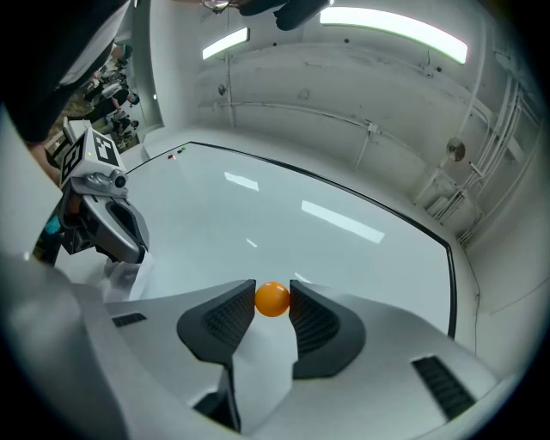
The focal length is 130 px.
Q1. In this image, is the surface at (331, 146) over 700 mm away from the camera? Write 1 for yes and 0 for no.
A1. 1

Q2. How far is the surface at (331, 146) away from the surface at (248, 174)? Tell me briefly.
A2. Looks like 1523 mm.

Q3. How far off is the surface at (289, 111) from the surface at (300, 249)? Tell me briefly.
A3. 1909 mm or so.

Q4. Quick one: the surface at (250, 226) or the surface at (170, 158), which is farther out from the camera? Tell me briefly.
A4. It's the surface at (170, 158).

Q5. The surface at (300, 249) — depth? Tell me briefly.
A5. 168 mm.

